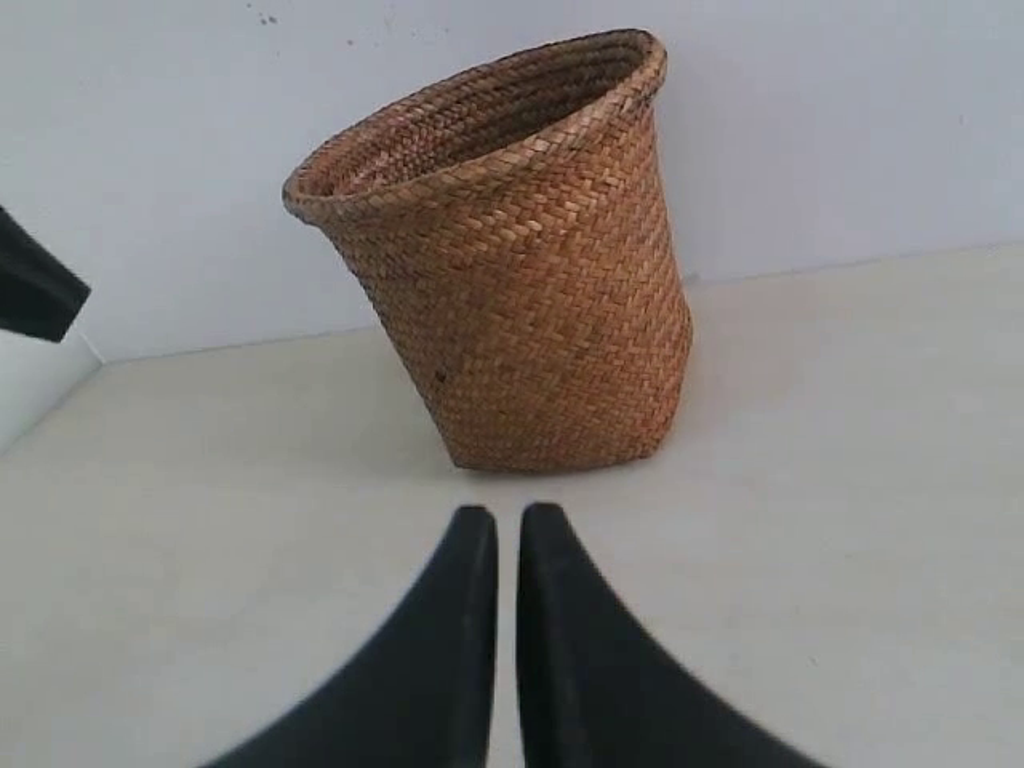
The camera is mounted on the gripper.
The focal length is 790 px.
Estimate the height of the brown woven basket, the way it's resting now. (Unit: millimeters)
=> I'd say 241 millimeters.
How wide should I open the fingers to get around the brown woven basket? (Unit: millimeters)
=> Around 201 millimeters, I'd say.
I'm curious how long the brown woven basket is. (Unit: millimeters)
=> Looks like 309 millimeters.
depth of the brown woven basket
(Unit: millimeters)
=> Roughly 425 millimeters.
